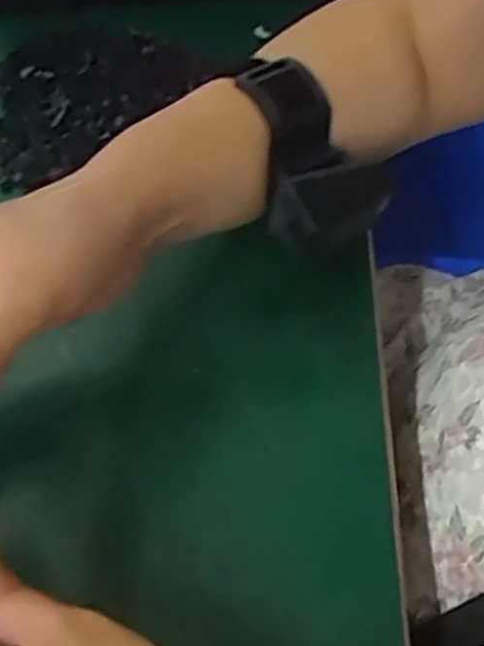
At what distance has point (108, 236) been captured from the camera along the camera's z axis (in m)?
0.287

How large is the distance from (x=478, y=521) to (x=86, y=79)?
1.078ft

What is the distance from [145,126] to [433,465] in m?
0.219

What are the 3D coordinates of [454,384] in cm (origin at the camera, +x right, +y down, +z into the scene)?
(11.5, 3.4, 38.3)

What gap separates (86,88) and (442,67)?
8.08 inches

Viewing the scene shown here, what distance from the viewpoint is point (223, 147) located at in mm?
321

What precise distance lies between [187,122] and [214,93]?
2.3 centimetres

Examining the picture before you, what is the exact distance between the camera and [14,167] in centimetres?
41.1

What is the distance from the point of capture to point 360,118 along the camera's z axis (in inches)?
14.00

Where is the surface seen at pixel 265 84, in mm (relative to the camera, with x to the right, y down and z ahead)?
(11, -103, 332)

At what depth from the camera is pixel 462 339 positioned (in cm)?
40.8

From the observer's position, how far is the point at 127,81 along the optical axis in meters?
0.438

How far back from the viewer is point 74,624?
22.3 cm

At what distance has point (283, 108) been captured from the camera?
333mm

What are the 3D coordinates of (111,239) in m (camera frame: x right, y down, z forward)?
(-0.049, -0.031, 0.289)

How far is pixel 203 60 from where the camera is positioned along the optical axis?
45.1 centimetres
